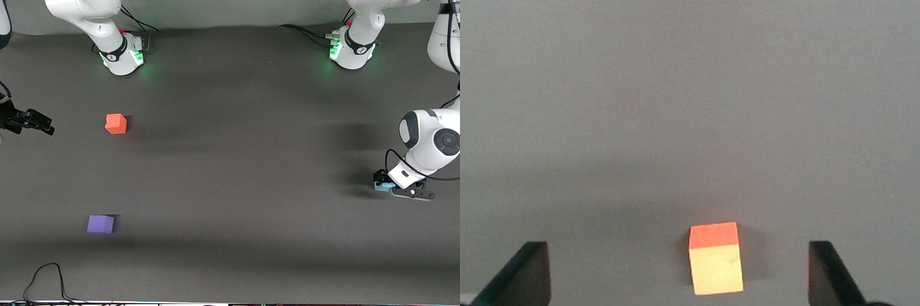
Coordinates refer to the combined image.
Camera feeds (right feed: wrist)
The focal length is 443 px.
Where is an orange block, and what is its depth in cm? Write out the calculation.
Position in the image: (716, 258)
Opposite edges: (711, 224), (718, 294)
Size in pixels = sqrt((718 - 711)^2 + (294 - 224)^2) = 70 px
True size ≈ 8.4 cm
Depth = focal length * true size / size in pixels = 443 * 8.4 / 70 = 53.2 cm
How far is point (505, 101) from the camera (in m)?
0.565
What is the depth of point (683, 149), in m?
0.570
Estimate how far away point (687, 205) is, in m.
0.583
